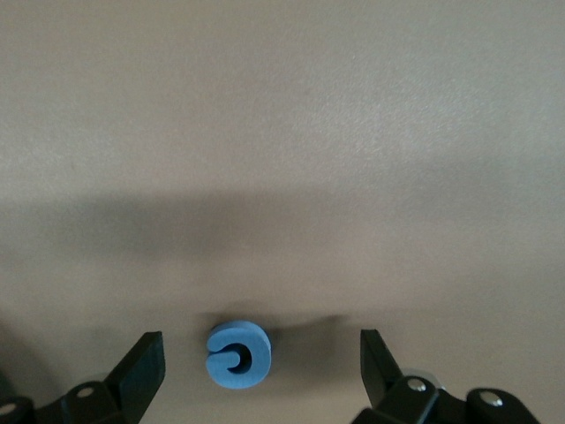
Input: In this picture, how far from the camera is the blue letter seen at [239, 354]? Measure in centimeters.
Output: Roughly 16.5 cm.
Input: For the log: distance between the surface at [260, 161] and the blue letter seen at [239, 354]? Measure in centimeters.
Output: Roughly 9.3 cm.
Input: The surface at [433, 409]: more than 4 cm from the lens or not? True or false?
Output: True.
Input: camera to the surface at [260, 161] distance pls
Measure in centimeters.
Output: Roughly 15.9 cm.
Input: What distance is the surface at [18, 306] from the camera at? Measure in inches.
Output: Roughly 6.5 in.
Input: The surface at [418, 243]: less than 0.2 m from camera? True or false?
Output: True.
